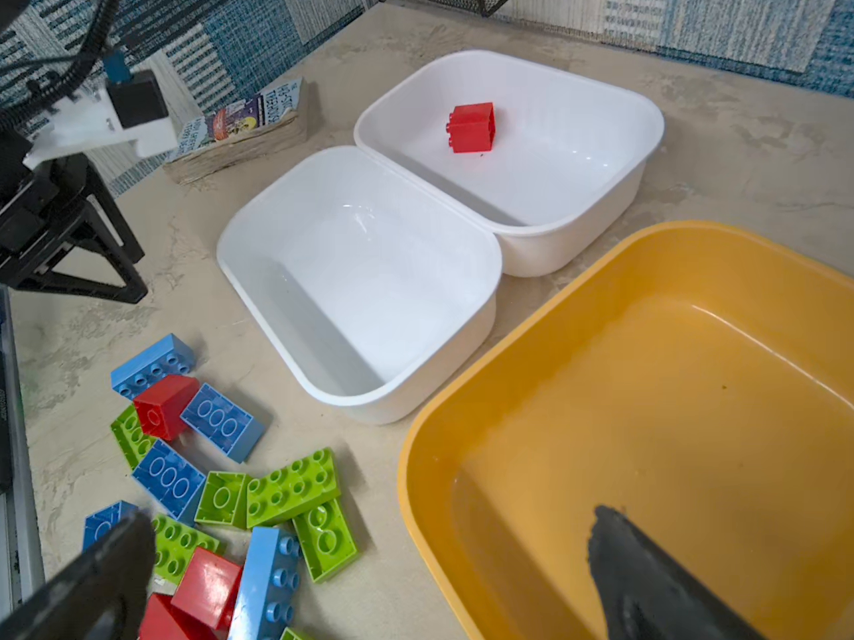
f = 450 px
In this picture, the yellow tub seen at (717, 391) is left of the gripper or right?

Looks like right.

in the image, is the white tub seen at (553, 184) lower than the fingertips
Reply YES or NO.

NO.

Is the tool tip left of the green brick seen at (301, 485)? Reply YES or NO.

NO

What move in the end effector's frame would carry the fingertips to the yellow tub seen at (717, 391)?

In the end effector's own frame, reaching the yellow tub seen at (717, 391) takes a move of 20.9 cm to the right, 8.5 cm down and 14.9 cm forward.

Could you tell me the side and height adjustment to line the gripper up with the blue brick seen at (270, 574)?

You'd go 5.8 cm to the left and 17.2 cm down.

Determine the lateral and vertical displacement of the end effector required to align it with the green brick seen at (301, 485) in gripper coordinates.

The sideways and vertical offset from the gripper's axis to the green brick seen at (301, 485) is 4.4 cm to the left and 15.6 cm down.

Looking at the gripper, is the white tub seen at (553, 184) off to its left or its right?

That's right.

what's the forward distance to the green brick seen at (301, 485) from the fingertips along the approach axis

It's 14.9 cm.

